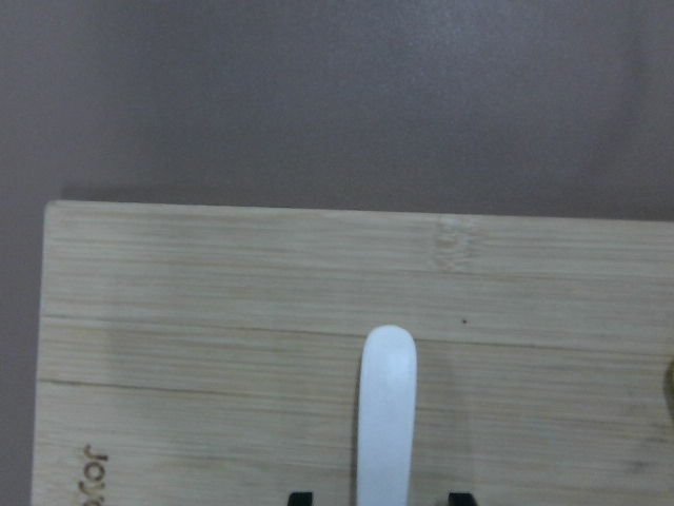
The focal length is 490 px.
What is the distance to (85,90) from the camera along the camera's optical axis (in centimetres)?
18.8

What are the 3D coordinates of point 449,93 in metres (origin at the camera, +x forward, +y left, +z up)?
(0.177, -0.040, 0.057)

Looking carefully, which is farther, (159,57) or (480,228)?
(159,57)

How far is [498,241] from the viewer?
0.520 ft

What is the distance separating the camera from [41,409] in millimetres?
170

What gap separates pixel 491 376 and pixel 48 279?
155 millimetres

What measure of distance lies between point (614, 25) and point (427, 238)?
4.05 inches

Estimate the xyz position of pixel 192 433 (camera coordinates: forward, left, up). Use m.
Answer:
(0.166, 0.050, -0.062)

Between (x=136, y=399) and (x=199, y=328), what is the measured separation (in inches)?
1.30

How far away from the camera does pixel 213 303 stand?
0.546 feet

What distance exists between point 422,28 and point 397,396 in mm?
130

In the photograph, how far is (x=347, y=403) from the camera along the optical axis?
16.2 centimetres

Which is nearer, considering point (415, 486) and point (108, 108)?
point (415, 486)

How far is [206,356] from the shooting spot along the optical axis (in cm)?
16.6

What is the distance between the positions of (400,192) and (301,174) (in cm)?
3.7

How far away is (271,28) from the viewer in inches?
7.18

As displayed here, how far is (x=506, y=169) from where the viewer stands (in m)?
0.17

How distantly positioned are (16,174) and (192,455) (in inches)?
5.04

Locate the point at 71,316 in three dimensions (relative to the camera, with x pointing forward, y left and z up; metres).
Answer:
(0.171, 0.094, -0.023)

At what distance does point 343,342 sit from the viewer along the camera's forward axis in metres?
0.16
